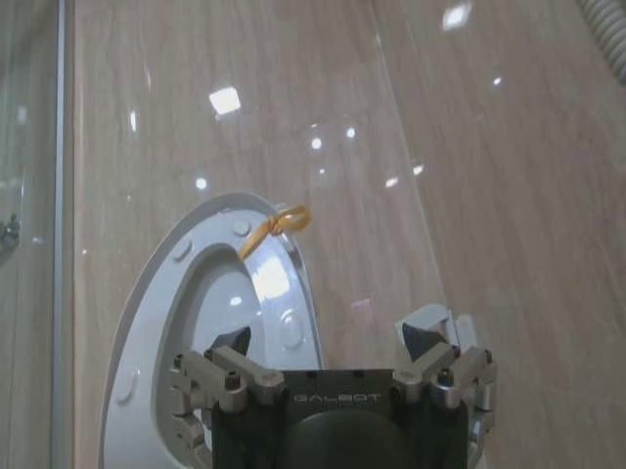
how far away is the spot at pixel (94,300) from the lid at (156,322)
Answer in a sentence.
The distance of the lid at (156,322) from the spot at pixel (94,300) is about 19.6 inches.
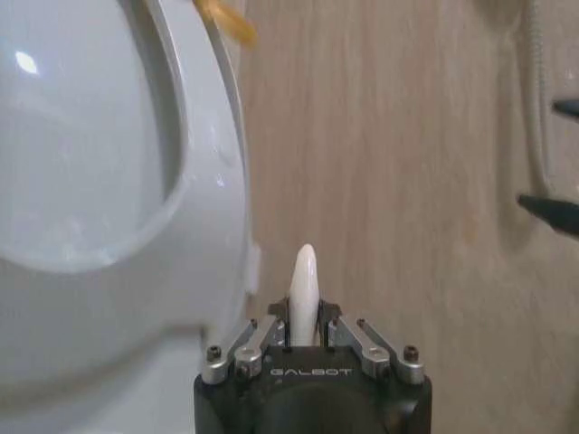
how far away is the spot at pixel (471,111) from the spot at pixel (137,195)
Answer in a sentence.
The distance of the spot at pixel (137,195) from the spot at pixel (471,111) is about 19.8 inches.
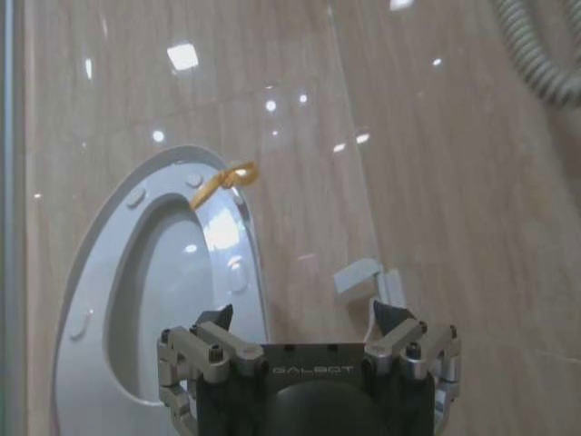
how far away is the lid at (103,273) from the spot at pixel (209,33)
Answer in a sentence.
The distance of the spot at pixel (209,33) from the lid at (103,273) is about 28.2 inches.
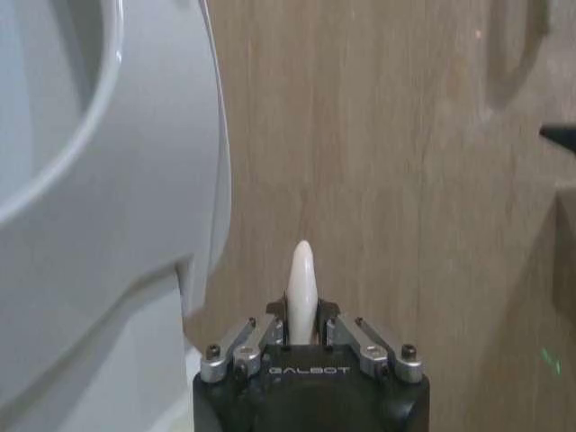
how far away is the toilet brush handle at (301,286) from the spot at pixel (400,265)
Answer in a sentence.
The distance of the spot at pixel (400,265) from the toilet brush handle at (301,286) is about 12.7 inches.
